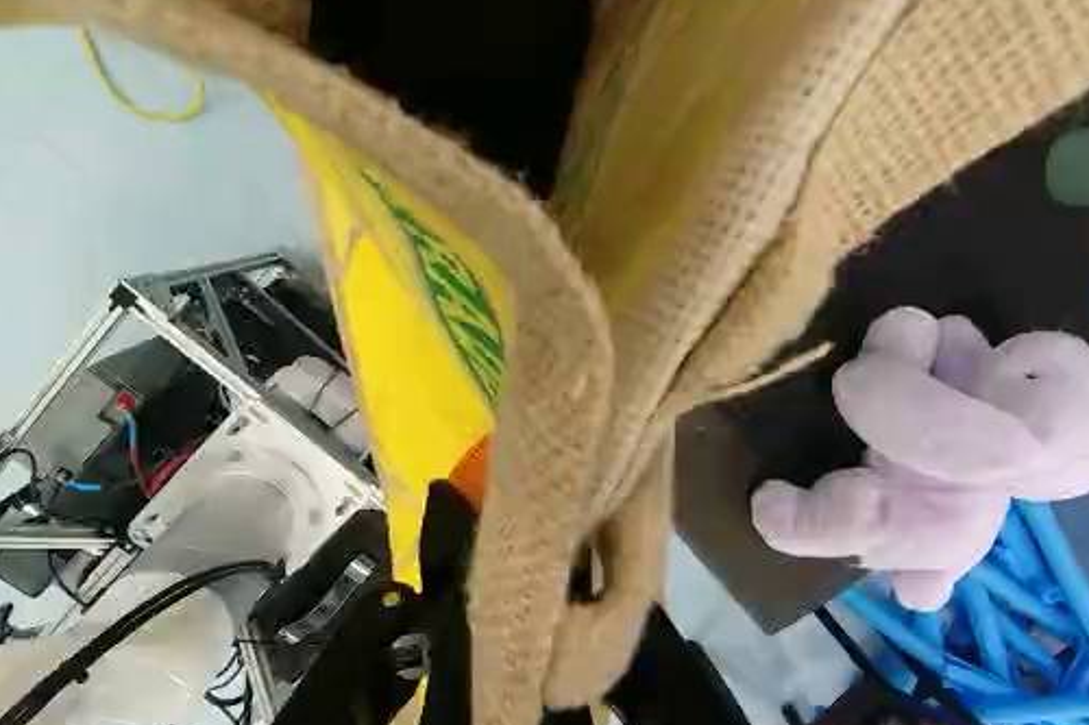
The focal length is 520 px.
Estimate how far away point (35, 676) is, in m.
0.324
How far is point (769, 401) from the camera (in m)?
0.565
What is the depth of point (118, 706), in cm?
39.1
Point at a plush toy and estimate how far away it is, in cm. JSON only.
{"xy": [970, 423], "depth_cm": 39.4}
